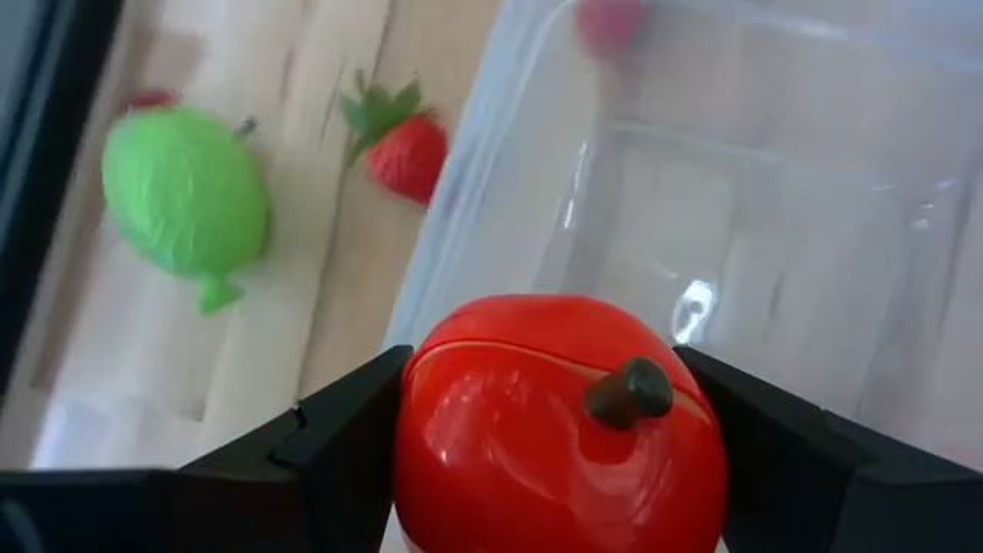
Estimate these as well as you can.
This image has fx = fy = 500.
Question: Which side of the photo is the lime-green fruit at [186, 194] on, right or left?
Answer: Left.

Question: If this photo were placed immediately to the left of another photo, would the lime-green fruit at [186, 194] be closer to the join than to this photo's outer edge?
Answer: No.

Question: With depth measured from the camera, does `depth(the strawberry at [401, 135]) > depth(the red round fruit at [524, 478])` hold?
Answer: Yes.

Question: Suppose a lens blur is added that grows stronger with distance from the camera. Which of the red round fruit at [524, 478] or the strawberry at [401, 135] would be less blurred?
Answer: The red round fruit.

